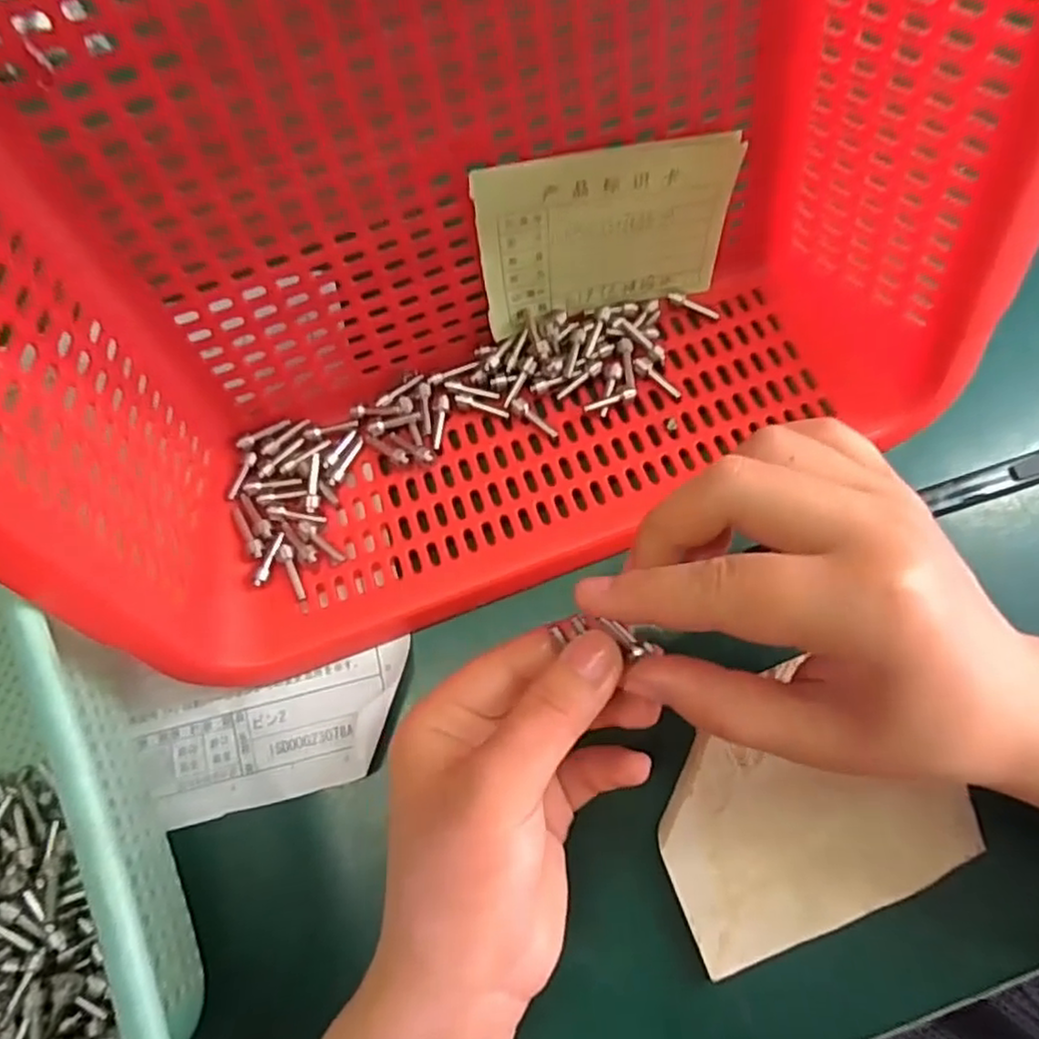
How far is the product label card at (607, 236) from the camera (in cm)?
25.9
